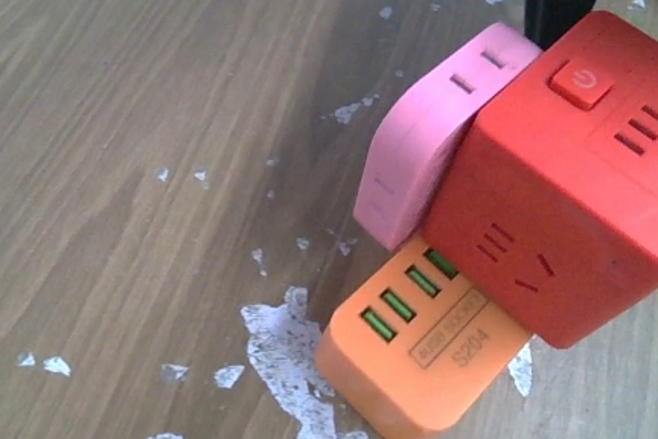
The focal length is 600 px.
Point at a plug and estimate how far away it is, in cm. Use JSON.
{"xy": [415, 346], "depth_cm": 17.4}
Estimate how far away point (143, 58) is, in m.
0.264
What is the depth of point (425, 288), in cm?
18.3
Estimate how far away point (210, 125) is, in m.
0.250
